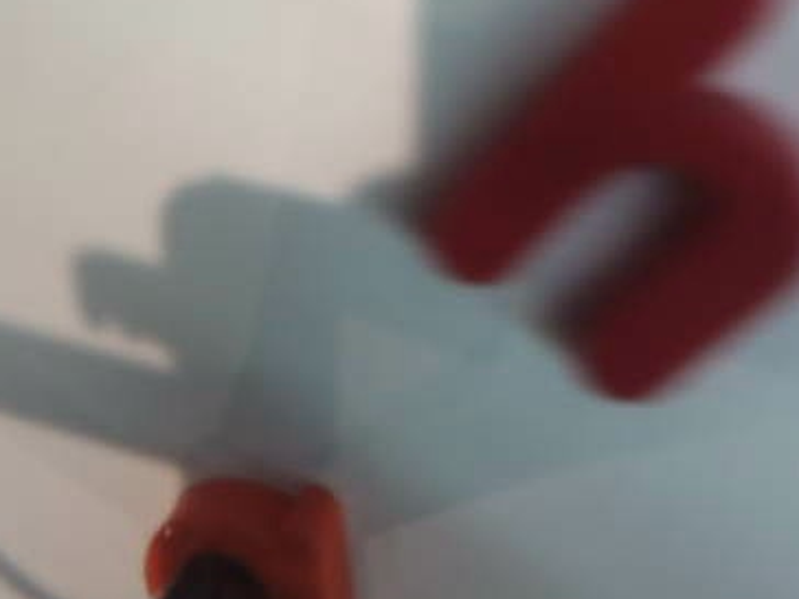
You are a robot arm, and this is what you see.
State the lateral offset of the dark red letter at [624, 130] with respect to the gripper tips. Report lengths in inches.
1.2 to the right

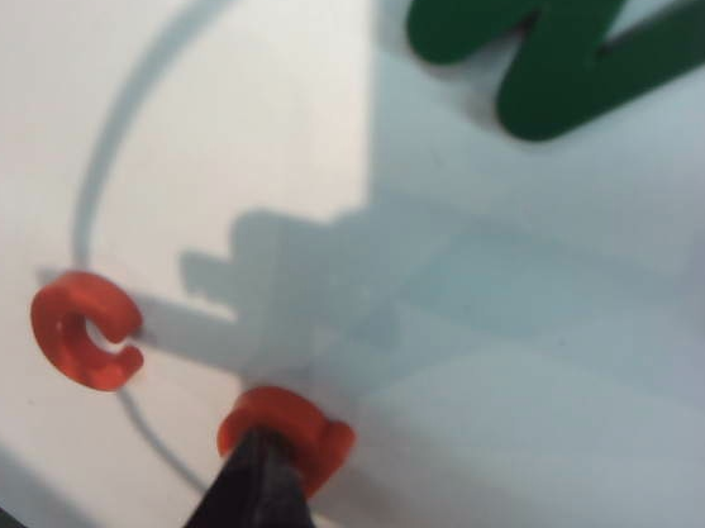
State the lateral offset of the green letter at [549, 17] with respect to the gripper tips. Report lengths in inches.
1.3 to the right

